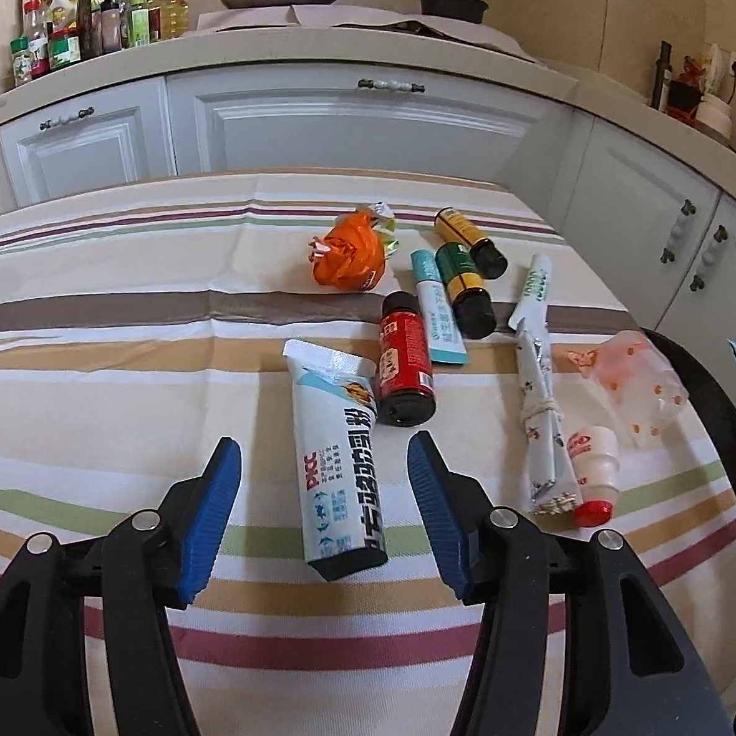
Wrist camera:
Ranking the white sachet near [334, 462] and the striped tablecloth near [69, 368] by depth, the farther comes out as the striped tablecloth.
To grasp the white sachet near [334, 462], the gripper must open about 1 inch.
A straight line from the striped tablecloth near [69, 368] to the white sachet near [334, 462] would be 6 inches long.
